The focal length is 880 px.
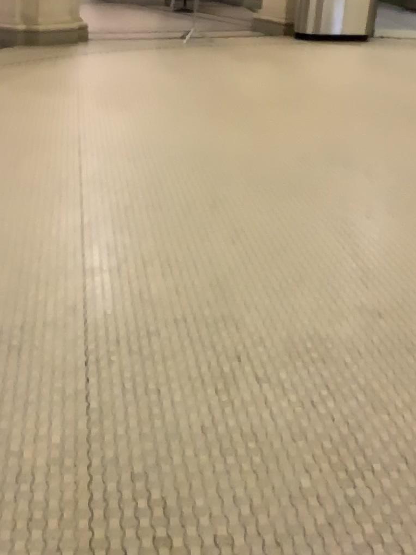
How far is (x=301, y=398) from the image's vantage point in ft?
9.70

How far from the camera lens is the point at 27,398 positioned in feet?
9.24

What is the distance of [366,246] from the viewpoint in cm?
437

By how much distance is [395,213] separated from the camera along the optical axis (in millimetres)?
4883

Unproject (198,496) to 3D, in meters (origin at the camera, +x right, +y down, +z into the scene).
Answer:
(-0.03, 0.60, 2.40)

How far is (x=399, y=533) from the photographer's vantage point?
7.63 feet

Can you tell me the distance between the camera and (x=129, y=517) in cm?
229

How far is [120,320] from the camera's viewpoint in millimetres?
3412

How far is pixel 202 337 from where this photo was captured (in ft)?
10.9

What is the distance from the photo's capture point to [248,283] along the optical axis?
3.85 meters

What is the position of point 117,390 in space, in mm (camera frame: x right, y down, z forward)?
(-303, 376, 2916)
